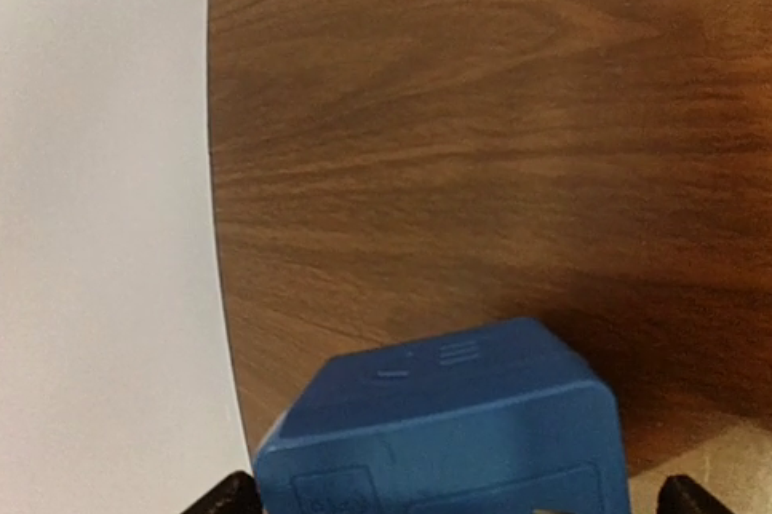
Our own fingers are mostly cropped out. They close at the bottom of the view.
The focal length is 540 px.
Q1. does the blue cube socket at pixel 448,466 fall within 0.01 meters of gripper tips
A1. No.

